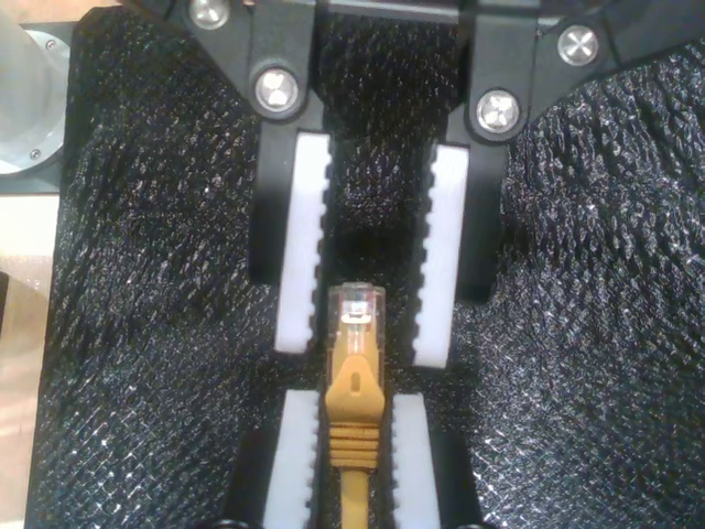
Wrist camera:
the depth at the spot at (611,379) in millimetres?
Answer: Approximately 392 millimetres
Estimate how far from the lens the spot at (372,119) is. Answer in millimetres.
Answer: Approximately 428 millimetres
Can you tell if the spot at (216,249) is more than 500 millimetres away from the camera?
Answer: No
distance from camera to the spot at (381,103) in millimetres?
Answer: Approximately 429 millimetres
